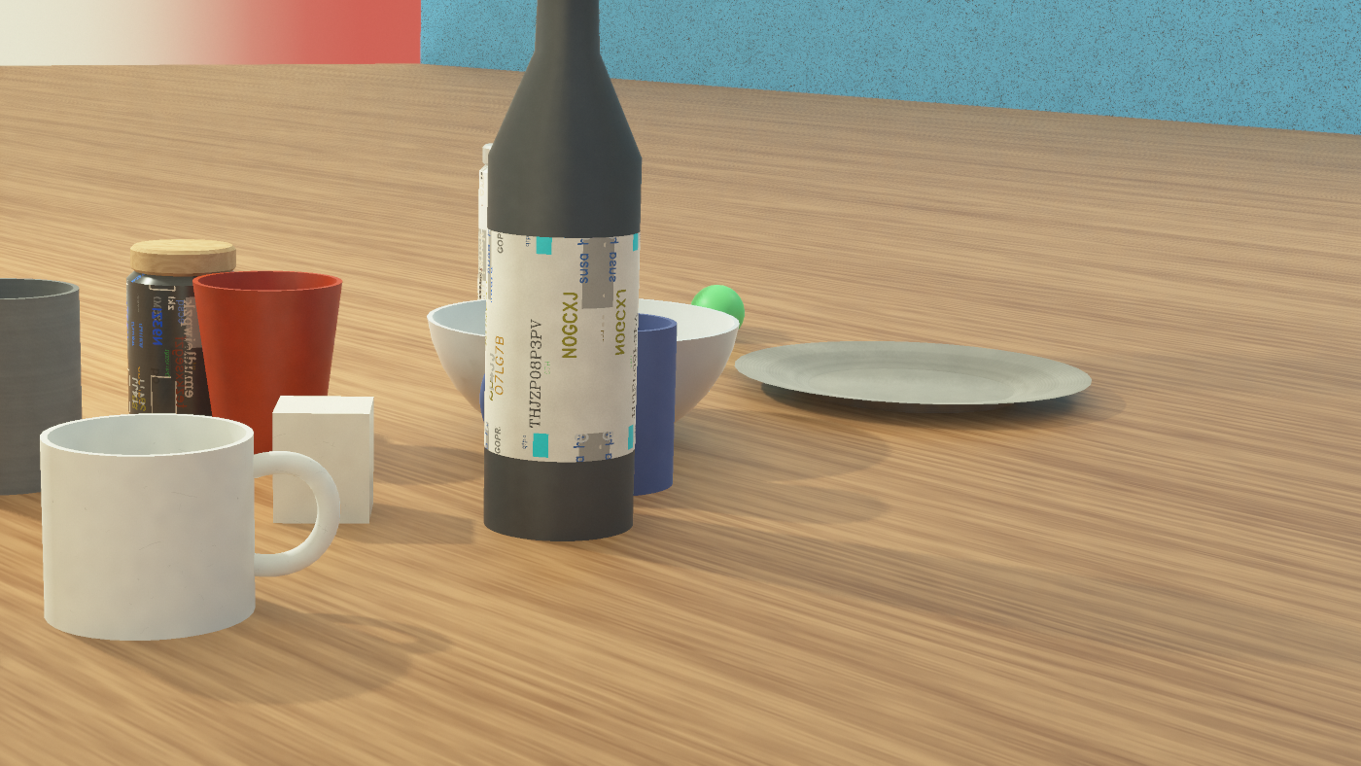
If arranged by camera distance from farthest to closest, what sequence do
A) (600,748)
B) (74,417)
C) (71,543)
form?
(74,417) → (71,543) → (600,748)

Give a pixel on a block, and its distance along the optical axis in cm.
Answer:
(330,444), 107.2 cm

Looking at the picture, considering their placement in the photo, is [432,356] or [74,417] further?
[432,356]

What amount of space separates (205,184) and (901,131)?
180.9cm

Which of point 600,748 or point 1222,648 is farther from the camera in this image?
point 1222,648

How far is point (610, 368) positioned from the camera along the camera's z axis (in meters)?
1.051

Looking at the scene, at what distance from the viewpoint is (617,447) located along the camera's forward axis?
1.063m

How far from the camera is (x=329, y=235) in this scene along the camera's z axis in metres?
2.274

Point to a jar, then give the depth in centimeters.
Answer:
(169, 324), 125.6 centimeters

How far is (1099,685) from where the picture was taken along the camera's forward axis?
0.860 meters

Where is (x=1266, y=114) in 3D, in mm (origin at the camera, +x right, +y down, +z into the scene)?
(1288, -591, 4726)

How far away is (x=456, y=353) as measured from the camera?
1248 mm

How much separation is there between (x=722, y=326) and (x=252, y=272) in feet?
0.944

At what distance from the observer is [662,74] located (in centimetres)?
611.0

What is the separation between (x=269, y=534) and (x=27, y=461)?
156mm

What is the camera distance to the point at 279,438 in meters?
1.069

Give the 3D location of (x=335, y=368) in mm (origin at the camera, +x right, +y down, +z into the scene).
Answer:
(-241, -10, 1504)

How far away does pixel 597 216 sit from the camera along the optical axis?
3.388 feet

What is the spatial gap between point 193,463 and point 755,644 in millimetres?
244
